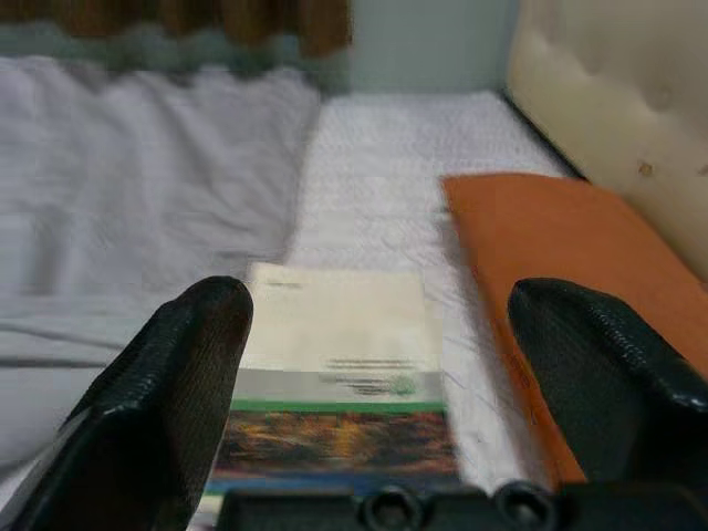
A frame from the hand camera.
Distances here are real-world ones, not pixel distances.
Between point (208, 201) and point (415, 212), the distance is 29 centimetres.
Measured from the camera, point (208, 201) is 61 centimetres away.
In camera coordinates, point (531, 423) has a depth of 34 centimetres.
The camera is separated from point (415, 212) by 65 centimetres.
